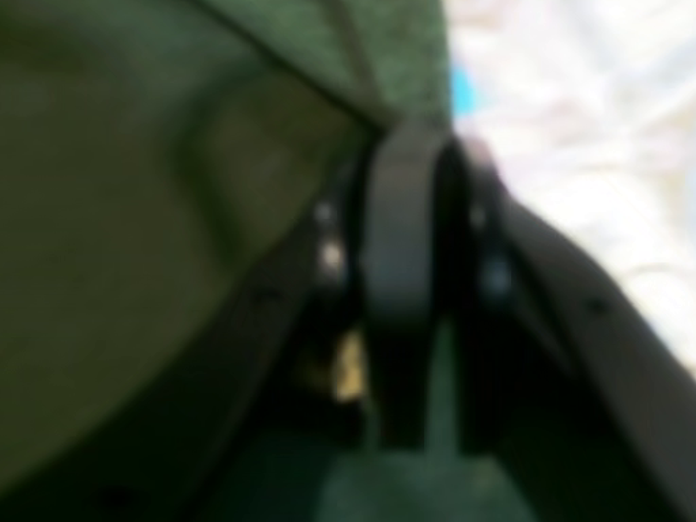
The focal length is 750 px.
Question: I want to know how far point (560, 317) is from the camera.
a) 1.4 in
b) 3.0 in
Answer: b

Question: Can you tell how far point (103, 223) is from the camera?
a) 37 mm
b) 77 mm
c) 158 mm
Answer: c

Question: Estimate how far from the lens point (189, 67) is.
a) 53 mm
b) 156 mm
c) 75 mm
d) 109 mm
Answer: b

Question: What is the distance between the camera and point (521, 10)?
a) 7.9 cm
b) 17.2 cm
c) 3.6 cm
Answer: b

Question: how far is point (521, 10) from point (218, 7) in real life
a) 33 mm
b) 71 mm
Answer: b

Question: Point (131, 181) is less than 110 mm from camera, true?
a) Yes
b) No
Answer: b

